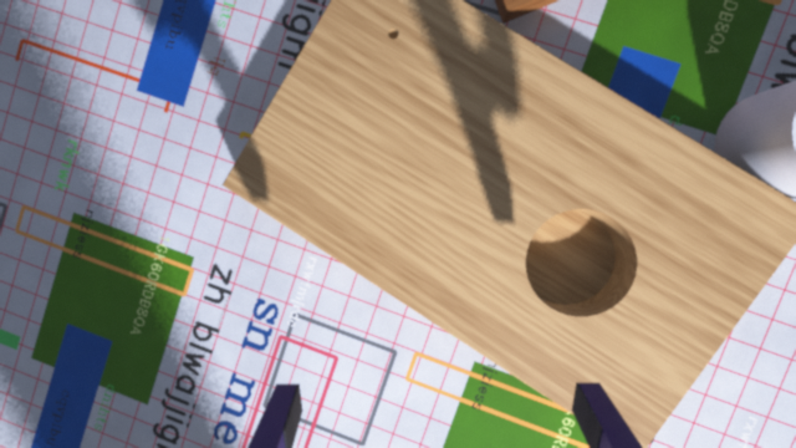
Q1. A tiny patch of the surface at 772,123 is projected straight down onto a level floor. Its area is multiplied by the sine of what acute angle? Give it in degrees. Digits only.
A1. 0

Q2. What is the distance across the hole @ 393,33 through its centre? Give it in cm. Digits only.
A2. 0.4

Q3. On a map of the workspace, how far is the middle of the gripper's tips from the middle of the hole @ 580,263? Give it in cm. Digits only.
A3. 7.1

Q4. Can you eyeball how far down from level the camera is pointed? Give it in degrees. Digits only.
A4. 84

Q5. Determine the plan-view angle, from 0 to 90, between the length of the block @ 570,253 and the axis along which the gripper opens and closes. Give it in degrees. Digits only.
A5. 33

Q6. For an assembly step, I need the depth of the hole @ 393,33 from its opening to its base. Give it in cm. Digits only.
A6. 0.3

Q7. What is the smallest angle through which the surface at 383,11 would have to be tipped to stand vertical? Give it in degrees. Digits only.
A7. 90

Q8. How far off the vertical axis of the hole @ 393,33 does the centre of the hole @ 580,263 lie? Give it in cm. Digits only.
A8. 12.5

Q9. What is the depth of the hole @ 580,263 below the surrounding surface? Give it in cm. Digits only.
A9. 2.3

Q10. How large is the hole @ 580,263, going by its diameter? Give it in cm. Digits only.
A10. 4.5

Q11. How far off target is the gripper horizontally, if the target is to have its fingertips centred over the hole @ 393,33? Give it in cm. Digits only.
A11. 13.6

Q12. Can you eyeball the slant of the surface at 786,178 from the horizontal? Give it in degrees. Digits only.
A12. 90

